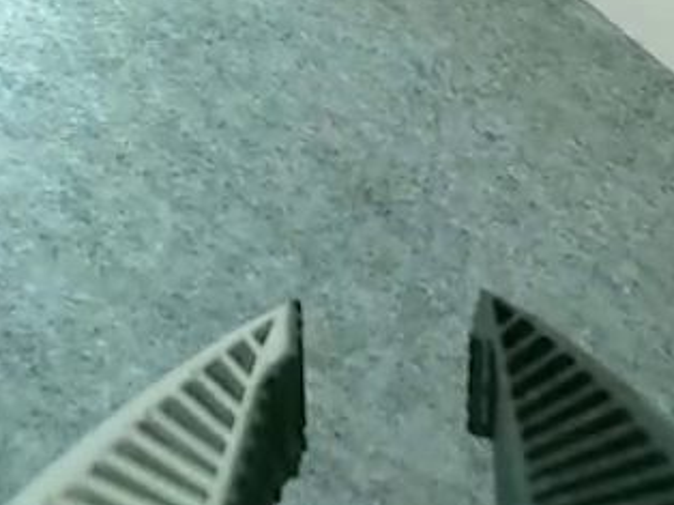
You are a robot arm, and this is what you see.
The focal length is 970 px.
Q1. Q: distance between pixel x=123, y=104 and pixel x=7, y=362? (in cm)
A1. Roughly 9.2 cm in a straight line.

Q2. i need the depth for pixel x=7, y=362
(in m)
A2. Looks like 0.232 m.

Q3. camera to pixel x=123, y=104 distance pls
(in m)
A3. 0.292 m.

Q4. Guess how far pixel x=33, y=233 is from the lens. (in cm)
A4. Maybe 25.4 cm.

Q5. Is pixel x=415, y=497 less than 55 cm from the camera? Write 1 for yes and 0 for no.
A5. 1

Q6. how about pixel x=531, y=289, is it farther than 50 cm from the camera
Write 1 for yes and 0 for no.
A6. 0

